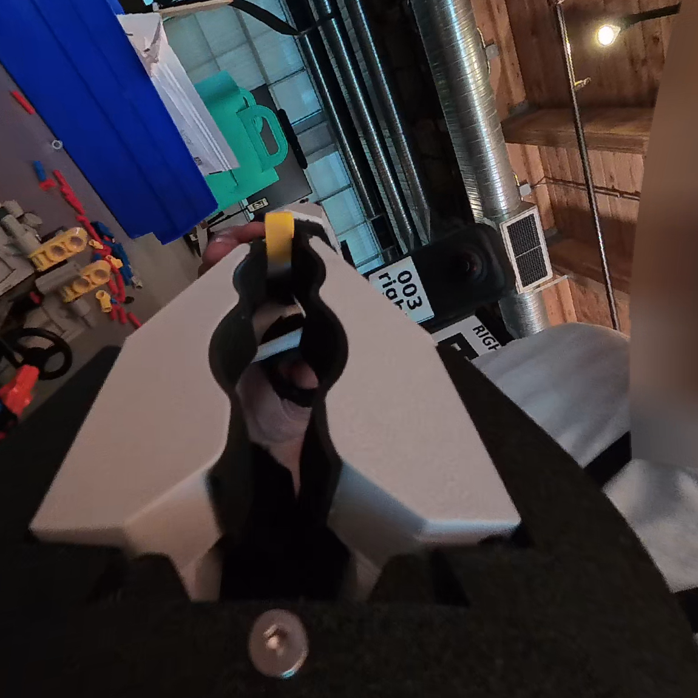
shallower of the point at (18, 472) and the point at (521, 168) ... point at (18, 472)
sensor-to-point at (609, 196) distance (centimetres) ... 399
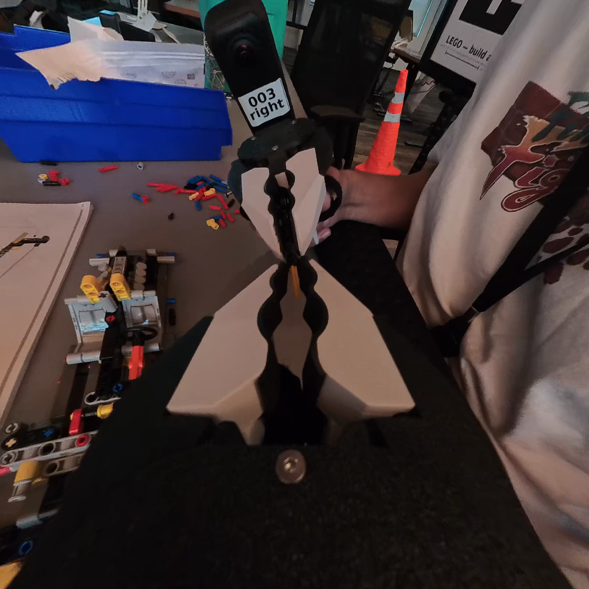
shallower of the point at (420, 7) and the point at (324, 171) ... point at (324, 171)
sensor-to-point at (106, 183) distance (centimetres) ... 33
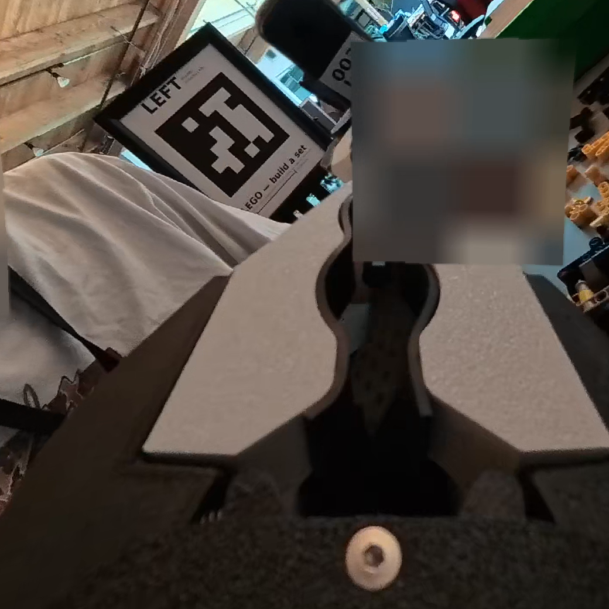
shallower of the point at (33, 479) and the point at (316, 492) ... point at (33, 479)
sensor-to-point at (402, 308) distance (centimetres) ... 42
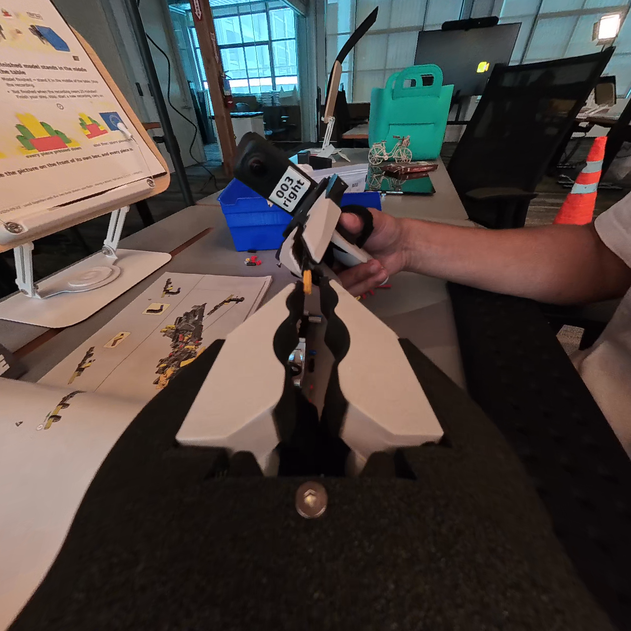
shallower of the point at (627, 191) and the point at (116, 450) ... point at (116, 450)
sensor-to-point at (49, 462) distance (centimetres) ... 19
